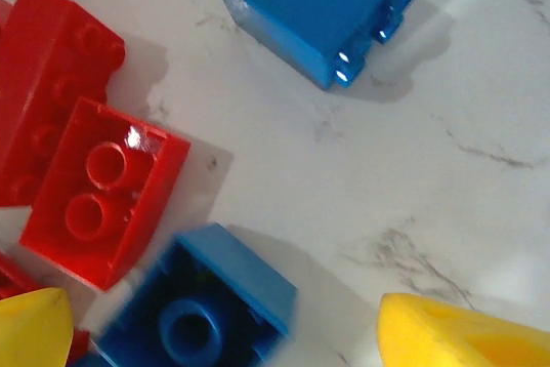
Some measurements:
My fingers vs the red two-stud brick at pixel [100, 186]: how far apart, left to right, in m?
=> Should be 0.036 meters to the left.
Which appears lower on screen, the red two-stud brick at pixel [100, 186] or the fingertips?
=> The fingertips are lower in the picture.
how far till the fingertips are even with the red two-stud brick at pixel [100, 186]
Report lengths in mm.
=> It's 31 millimeters.
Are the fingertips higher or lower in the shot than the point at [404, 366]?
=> In the shot, the fingertips appear higher than the point at [404, 366].
